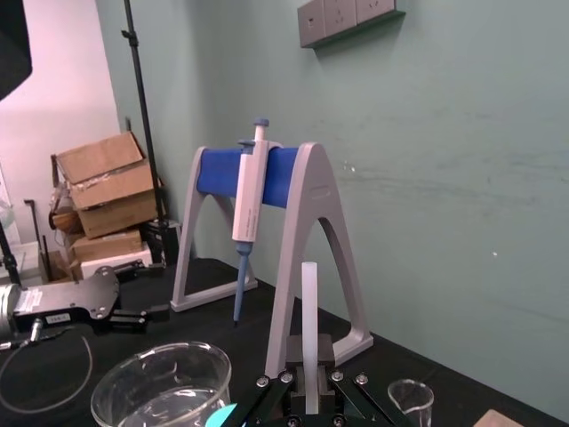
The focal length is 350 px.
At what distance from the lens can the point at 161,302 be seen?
638 mm

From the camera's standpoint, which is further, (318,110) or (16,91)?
(16,91)

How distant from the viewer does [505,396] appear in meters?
0.362

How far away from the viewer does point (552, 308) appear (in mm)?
544

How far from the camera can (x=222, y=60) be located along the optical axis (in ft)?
3.790

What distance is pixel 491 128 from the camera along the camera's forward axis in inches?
22.13

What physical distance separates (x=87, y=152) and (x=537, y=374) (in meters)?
1.822

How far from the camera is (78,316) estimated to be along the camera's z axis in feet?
1.225

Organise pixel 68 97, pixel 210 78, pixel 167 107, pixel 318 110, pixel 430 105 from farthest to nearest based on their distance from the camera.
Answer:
pixel 68 97 > pixel 167 107 > pixel 210 78 > pixel 318 110 > pixel 430 105

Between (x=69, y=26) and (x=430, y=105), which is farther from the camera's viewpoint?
(x=69, y=26)

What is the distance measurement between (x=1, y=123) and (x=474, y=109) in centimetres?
250.5

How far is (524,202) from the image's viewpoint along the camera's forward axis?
546 millimetres

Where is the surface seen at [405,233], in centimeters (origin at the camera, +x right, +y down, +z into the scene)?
(24.5, 3.0, 72.9)

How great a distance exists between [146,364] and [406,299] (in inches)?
24.01

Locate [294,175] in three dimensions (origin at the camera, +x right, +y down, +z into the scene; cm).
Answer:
(0.7, -4.6, 36.7)

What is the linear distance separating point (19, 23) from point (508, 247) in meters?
1.364

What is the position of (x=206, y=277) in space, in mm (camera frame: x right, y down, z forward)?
(-174, 124, 748)

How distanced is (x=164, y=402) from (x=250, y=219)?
8.09 inches

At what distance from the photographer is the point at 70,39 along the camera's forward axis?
7.113 ft

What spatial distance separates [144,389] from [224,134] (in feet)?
3.496

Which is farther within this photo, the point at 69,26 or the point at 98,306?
the point at 69,26

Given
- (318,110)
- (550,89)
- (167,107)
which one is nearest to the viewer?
(550,89)

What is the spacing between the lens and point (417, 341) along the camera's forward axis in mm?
761
